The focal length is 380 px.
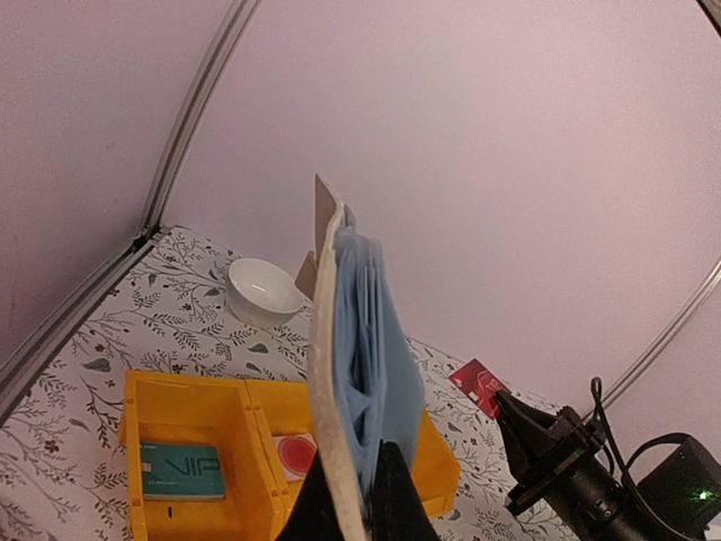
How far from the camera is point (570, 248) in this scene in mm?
692

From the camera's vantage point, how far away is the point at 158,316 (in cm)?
45.8

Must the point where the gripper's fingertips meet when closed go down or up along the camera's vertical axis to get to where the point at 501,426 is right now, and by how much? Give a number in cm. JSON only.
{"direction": "down", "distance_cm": 8.9}

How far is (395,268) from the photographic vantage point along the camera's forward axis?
0.704 metres

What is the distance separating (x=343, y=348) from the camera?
7.8 centimetres

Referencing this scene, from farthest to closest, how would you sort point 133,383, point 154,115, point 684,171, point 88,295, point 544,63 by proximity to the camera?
point 684,171
point 544,63
point 154,115
point 88,295
point 133,383

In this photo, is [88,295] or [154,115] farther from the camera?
[154,115]

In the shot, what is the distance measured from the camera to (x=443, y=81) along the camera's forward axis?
1.825 ft

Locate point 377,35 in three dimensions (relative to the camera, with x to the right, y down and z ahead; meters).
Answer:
(0.033, -0.355, 0.522)

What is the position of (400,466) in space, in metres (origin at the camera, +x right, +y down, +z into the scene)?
(0.010, 0.045, 0.078)

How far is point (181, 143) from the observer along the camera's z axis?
569 mm

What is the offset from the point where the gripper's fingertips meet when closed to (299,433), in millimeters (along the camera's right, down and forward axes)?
(-69, 148, 330)

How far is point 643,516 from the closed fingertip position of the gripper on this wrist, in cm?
27.8

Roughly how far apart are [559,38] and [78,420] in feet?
2.782

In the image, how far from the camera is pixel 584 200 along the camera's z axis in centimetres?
64.7

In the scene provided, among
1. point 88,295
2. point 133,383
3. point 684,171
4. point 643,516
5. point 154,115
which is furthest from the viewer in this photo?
point 684,171

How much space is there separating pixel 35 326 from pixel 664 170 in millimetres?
1090

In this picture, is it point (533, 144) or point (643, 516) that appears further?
point (533, 144)

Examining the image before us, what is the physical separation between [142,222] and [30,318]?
0.315 metres

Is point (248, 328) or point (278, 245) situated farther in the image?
point (278, 245)

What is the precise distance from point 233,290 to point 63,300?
0.780ft

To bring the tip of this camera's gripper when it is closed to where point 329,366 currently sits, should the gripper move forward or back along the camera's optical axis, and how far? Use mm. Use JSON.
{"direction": "back", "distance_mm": 21}

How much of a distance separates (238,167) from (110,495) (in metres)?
0.516

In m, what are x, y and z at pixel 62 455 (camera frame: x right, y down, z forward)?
(-0.266, 0.173, 0.246)

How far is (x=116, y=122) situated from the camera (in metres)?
0.364

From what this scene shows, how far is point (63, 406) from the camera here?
0.284 meters

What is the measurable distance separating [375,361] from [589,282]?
2.677 ft
